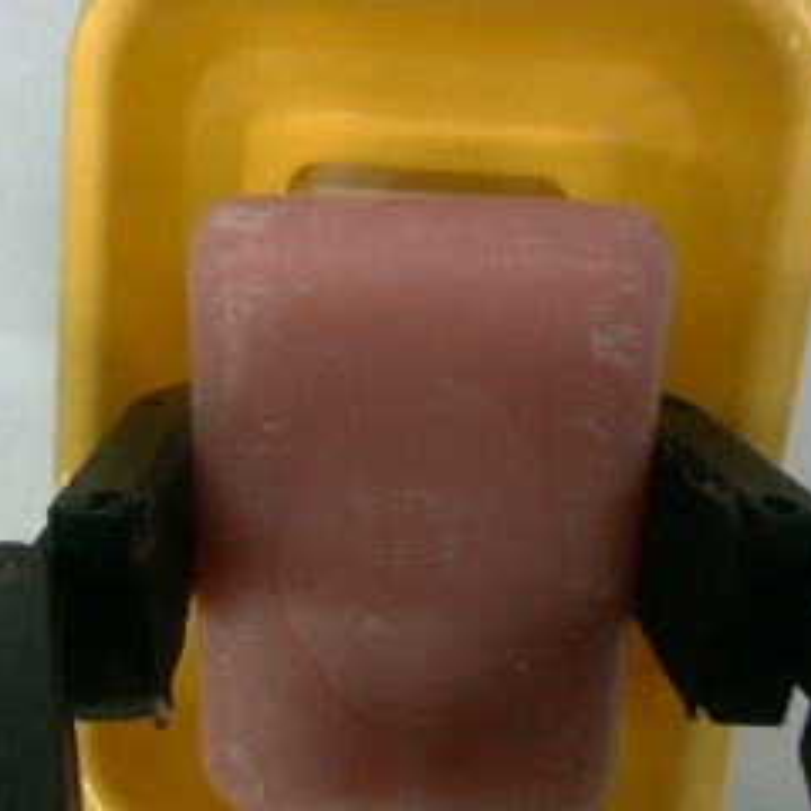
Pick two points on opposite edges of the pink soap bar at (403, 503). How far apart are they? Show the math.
Actual size ≈ 4.5 cm
Endpoints: (197, 503), (640, 503)
Apparent size = 640 - 197 = 443 px
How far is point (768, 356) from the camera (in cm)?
9.1
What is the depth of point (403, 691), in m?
0.074
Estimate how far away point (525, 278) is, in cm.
6.7
